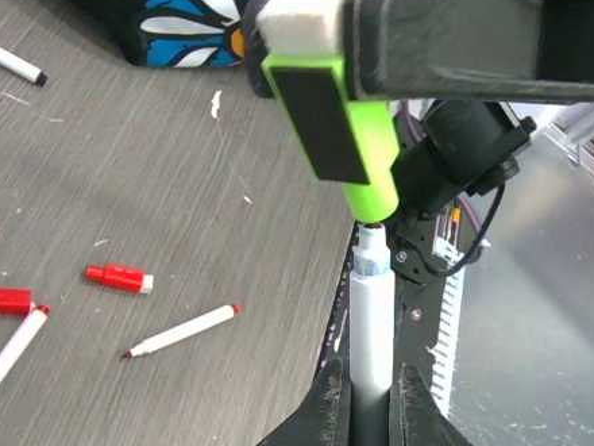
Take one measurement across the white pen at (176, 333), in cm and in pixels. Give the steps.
Real span ~ 8.4 cm
Endpoints: (124, 356), (238, 307)
Span in the image = sqrt((238 - 124)**2 + (356 - 307)**2) = 124 px
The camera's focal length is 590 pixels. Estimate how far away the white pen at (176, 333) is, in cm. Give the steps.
Distance = focal length * real span / span in the image = 590 * 8.4 / 124 = 40.0 cm
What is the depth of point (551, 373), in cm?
61.4
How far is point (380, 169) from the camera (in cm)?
9.7
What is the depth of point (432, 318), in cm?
53.9
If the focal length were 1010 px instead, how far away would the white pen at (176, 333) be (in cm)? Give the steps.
Distance = focal length * real span / span in the image = 1010 * 8.4 / 124 = 68.4 cm
